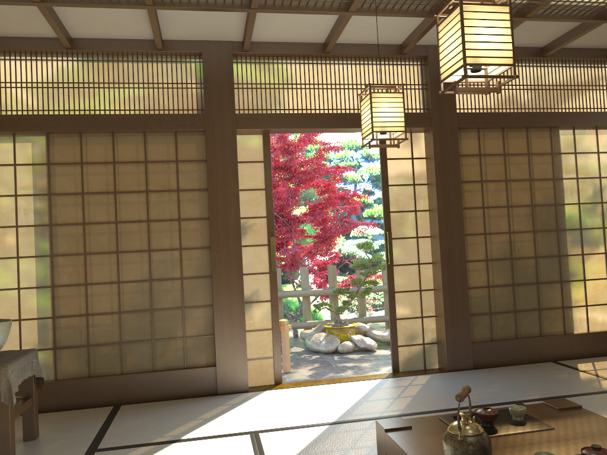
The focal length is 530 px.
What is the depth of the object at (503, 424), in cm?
238.0
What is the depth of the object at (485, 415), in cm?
234.5
